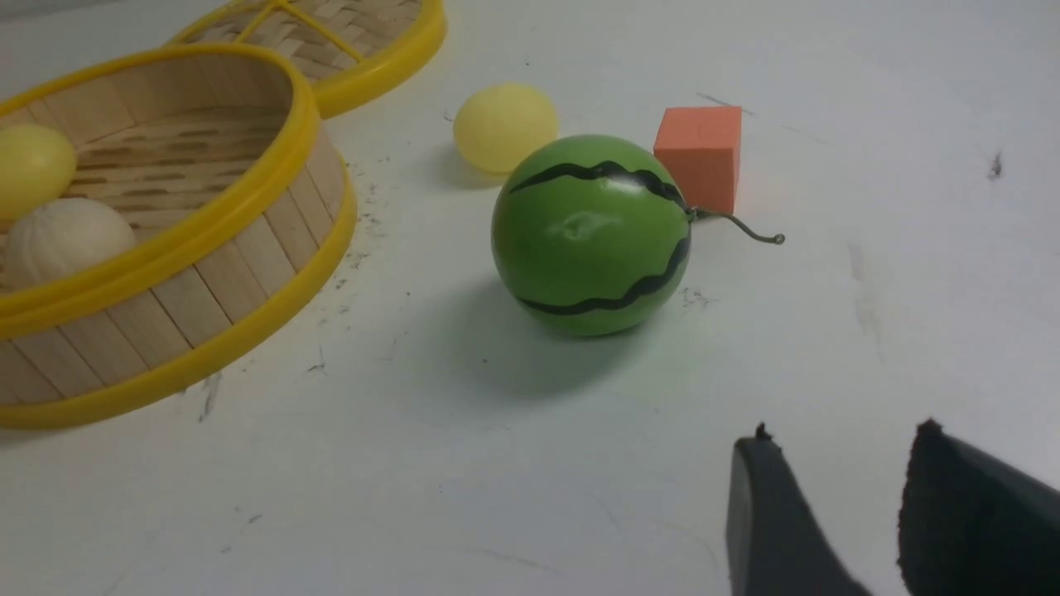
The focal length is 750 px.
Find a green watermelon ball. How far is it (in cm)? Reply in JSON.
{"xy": [592, 236], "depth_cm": 25.5}
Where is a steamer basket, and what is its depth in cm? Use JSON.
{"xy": [166, 253], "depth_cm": 29.3}
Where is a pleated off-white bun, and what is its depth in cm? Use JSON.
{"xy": [63, 241], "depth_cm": 31.8}
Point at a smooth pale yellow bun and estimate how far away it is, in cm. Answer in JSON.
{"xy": [30, 166], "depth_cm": 38.4}
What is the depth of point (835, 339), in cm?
28.2
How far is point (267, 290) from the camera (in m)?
0.332
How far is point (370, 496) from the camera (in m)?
0.268
